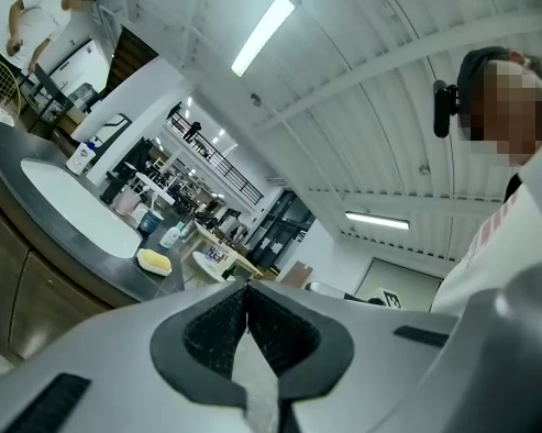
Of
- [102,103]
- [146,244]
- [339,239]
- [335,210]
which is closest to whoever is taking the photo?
[146,244]

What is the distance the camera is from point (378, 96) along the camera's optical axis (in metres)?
1.30

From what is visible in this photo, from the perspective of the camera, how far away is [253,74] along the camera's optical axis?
183.0cm

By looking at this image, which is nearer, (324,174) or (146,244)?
(146,244)

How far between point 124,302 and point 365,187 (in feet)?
10.09

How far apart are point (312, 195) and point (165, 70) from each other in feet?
13.29

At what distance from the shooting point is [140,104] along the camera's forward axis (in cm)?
200.3

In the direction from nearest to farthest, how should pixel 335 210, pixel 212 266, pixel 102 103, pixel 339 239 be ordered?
pixel 212 266 < pixel 102 103 < pixel 335 210 < pixel 339 239

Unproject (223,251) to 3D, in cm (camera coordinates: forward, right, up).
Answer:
(143.8, -41.6, -31.7)

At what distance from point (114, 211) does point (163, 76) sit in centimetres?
325.2

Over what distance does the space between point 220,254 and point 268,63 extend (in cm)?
229.8

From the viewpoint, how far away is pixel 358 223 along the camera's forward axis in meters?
3.73

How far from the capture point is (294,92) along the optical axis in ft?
6.00

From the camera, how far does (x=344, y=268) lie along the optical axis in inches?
163.66

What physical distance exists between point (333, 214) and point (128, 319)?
4373mm

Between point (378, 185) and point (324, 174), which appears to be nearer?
point (378, 185)

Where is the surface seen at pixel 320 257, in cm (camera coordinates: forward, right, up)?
(470.4, 140.9, -117.4)

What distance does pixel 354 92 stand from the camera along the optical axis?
142.2cm

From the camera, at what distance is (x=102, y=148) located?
5.860 ft

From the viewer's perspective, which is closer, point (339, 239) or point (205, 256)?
point (205, 256)

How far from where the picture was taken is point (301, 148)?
276.3cm

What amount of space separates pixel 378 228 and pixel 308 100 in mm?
2965

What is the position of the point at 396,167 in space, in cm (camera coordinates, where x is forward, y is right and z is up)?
(190.8, 166.1, 59.2)
